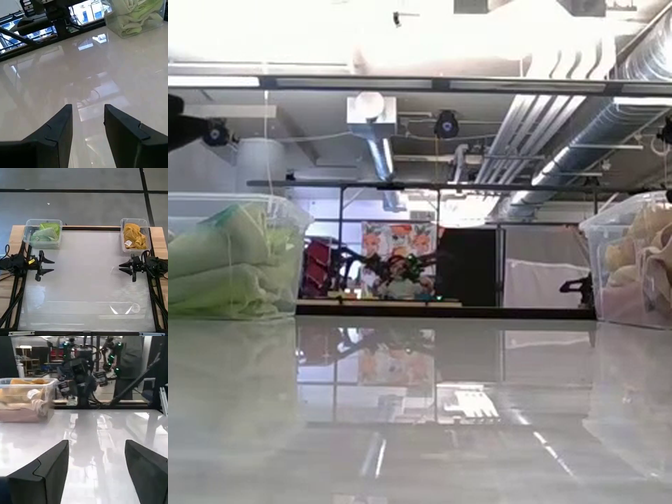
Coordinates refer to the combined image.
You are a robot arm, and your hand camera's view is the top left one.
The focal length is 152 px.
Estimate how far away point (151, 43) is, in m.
0.440
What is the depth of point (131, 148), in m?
0.065
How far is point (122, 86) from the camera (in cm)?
32.3
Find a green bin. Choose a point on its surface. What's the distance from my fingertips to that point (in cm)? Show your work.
Where the fingertips would meet: pixel (90, 110), depth: about 10.9 cm
Green bin: pixel (136, 16), depth: about 48.2 cm
Ahead = object depth - fingertip depth = 48.2 - 10.9 = 37.3 cm
Right of the fingertips: about 18.3 cm
Down from the fingertips: about -23.5 cm
Distance = sqrt(ahead^2 + right^2 + down^2) = sqrt(37.3^2 + 18.3^2 + (-23.5)^2) = 47.7 cm
